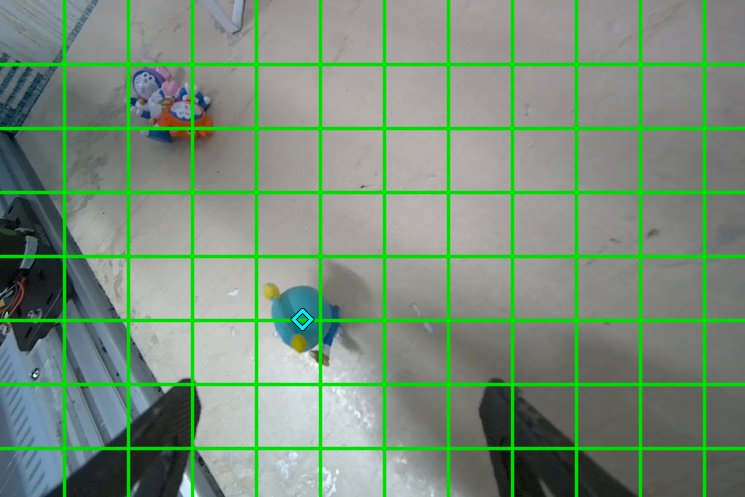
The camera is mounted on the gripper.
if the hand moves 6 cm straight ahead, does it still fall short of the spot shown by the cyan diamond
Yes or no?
no
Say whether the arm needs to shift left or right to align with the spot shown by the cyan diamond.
left
